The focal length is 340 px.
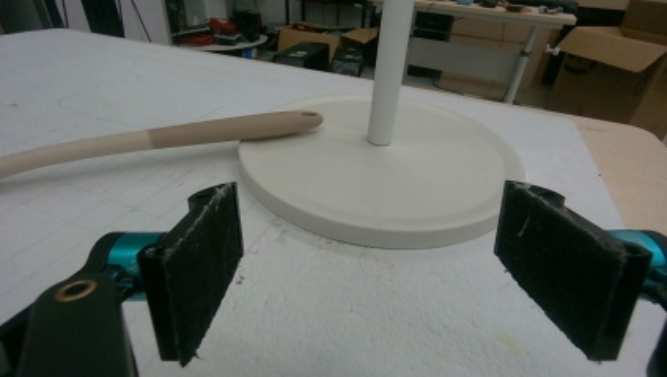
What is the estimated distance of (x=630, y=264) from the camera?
6.1 cm

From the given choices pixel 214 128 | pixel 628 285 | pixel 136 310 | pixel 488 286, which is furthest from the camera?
pixel 214 128

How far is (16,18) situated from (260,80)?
1.562 metres

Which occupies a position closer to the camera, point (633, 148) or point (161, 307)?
point (161, 307)

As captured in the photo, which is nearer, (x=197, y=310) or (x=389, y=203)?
(x=197, y=310)

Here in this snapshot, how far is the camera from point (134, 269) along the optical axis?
6.9 centimetres

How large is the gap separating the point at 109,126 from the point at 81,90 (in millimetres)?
110

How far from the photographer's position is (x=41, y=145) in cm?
25.2

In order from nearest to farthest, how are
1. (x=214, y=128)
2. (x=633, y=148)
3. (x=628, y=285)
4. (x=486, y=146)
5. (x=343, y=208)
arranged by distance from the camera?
(x=628, y=285), (x=343, y=208), (x=214, y=128), (x=486, y=146), (x=633, y=148)

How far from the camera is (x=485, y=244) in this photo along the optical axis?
188mm

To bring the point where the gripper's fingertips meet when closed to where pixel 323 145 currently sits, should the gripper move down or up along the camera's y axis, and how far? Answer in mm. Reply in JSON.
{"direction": "up", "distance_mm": 38}

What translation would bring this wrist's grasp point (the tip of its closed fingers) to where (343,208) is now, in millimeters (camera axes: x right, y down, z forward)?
(-3, 5, 76)

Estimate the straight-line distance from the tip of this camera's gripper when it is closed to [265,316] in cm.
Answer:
6.8

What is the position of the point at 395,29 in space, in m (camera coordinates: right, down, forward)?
(0.039, -0.098, 0.210)

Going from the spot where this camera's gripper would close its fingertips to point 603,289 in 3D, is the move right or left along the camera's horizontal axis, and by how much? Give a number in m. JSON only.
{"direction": "right", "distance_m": 0.043}

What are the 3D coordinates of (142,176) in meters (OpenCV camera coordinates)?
(-0.126, -0.007, 0.224)

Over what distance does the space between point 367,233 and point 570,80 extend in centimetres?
225.5

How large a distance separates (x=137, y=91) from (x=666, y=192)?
487mm

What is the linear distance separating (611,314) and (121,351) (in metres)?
0.083

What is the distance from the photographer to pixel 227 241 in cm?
9.1

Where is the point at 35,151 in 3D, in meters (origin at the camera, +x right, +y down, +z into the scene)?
(-0.181, -0.022, 0.206)

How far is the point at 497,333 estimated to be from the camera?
0.143 meters

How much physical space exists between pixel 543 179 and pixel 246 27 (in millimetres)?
3081

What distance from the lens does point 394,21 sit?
0.683ft

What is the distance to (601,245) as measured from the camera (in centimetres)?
6.5

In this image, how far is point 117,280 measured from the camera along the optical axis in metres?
0.067

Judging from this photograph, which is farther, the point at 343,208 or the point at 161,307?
the point at 343,208
